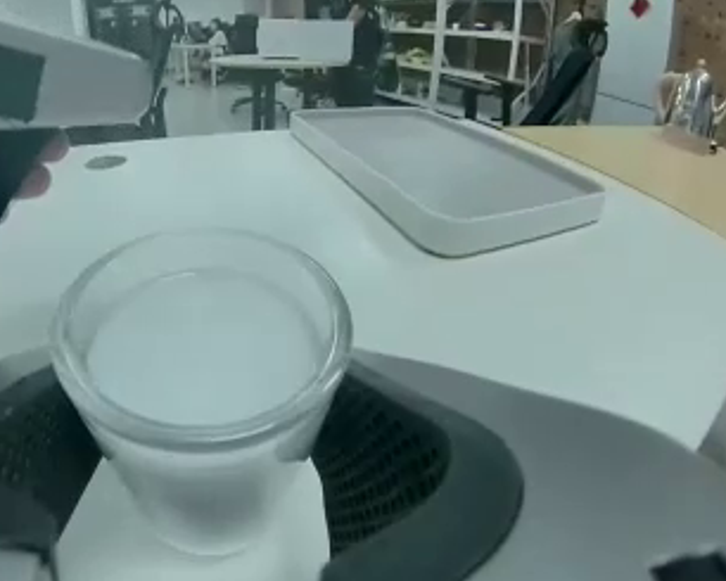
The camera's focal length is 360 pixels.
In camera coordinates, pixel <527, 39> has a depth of 2.905 metres.
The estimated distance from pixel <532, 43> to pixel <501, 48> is 0.394 metres.
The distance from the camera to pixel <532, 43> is 3.013 metres.
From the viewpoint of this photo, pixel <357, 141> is 0.502 metres away.
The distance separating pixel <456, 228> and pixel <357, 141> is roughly 0.274 metres.
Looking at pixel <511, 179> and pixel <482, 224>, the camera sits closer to pixel <482, 224>.
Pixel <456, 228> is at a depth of 0.295 metres.
